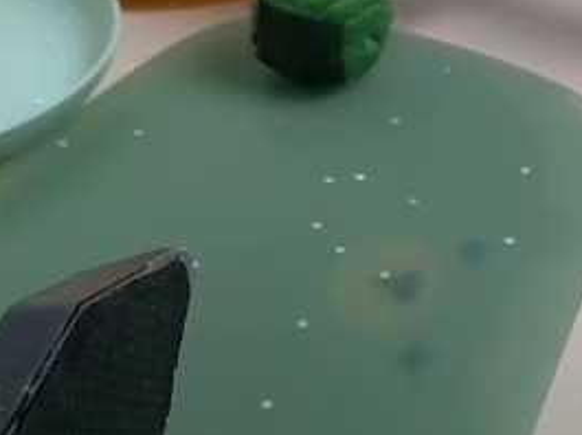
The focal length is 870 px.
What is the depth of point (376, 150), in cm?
33.9
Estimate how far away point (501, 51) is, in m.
0.42
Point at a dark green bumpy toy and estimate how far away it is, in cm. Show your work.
Position in the image: (319, 7)
Edge pixels: (255, 12), (388, 34)
Span in pixels = √((388 − 255)² + (34 − 12)²) = 135 px
Actual span ≈ 5.4 cm
Distance = focal length × actual span ÷ span in pixels = 870 × 5.4 ÷ 135 = 34.8 cm
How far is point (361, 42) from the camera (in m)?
0.35
